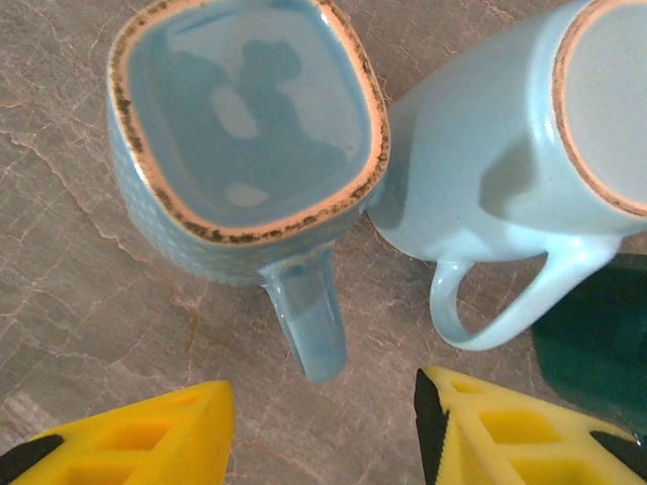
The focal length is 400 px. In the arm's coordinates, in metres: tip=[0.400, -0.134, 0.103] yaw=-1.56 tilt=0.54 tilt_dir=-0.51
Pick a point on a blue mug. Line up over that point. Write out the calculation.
Blue mug: at (518, 162)
Spot straight below the gripper: (270, 323)
Offset right in the image ≈ 0.051 m
Offset up in the image ≈ 0.054 m
Image right, in the arm's axes = (cos(yaw), sin(yaw)) = (cos(-1.56), sin(-1.56)) = (0.011, -1.000)
Image up, in the arm's axes = (-sin(yaw), cos(yaw)) = (1.000, 0.011)
Move = offset right * image right + offset up * image up = 0.051 * (0.011, -1.000) + 0.054 * (1.000, 0.011) = (0.055, -0.050) m
New position = tip + move = (0.400, -0.134) + (0.055, -0.050) = (0.455, -0.184) m
Length of the move = sqrt(0.055^2 + (-0.050)^2) = 0.074 m
Lined up to begin with (within 0.02 m)? 0.074 >= 0.02, so no
